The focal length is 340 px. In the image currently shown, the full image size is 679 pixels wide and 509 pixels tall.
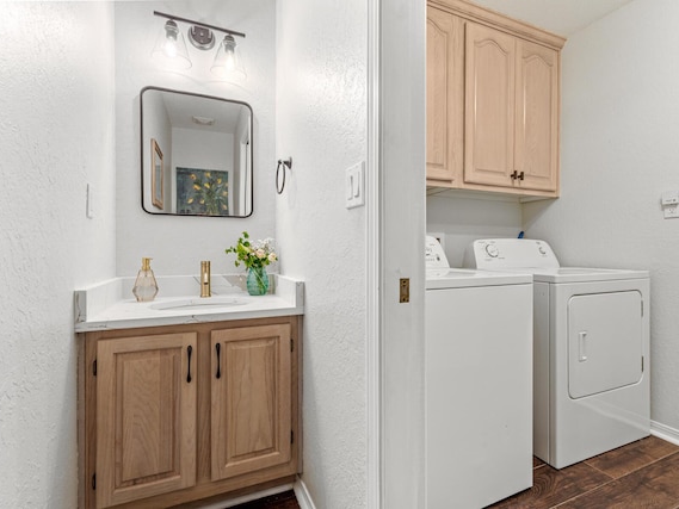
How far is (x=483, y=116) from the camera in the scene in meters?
2.11

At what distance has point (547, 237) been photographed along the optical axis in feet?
8.29

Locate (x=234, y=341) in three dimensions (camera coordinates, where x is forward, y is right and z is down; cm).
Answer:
(143, -43, 36)

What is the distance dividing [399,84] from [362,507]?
116cm

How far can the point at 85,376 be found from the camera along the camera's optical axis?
1250 millimetres

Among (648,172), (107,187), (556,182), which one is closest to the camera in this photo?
(107,187)

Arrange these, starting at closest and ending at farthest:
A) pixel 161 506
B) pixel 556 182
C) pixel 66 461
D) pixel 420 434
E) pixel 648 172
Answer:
pixel 420 434, pixel 66 461, pixel 161 506, pixel 648 172, pixel 556 182

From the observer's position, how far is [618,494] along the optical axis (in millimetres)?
1446

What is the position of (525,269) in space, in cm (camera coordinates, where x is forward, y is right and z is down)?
(217, 121, 10)

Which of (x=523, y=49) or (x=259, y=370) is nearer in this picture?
(x=259, y=370)

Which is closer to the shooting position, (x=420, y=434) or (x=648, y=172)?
(x=420, y=434)

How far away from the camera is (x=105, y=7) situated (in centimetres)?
159

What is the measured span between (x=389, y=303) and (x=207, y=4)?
2.00 metres

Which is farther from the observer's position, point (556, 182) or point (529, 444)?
point (556, 182)

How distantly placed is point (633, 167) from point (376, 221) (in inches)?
82.9

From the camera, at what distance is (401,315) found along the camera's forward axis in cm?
91

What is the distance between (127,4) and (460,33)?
1808mm

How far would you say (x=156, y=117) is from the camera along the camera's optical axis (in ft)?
6.03

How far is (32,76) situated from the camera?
0.87 m

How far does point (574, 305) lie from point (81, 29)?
7.71 ft

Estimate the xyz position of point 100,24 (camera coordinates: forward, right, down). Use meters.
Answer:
(1.51, -1.01, -0.98)

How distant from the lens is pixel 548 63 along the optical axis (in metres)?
2.37

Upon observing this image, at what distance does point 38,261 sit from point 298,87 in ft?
3.89
